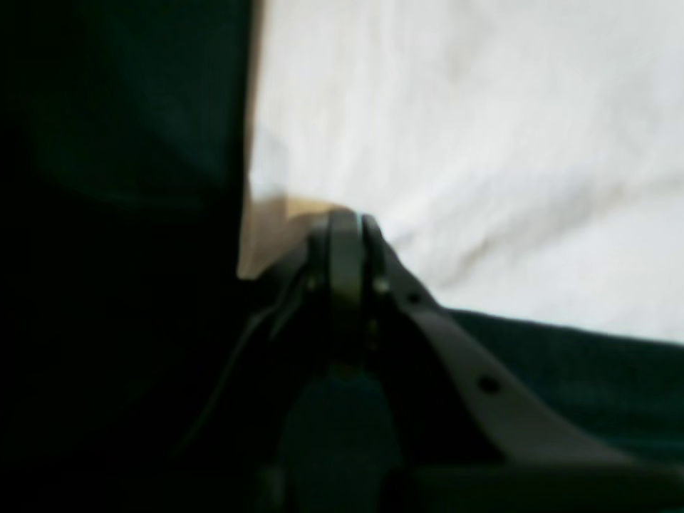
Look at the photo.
**Compute the depth of the point at (67, 87) in camera coordinates.
1: 0.278 m
2: 0.120 m
3: 0.182 m**
2

**How far is the point at (97, 195) from where the picture was taken?
1: 0.061 m
2: 0.592 m
3: 0.278 m
4: 0.130 m**
4

**Is distance camera to the point at (65, 184) smaller than 0.2 m?
1: No
2: Yes**
2

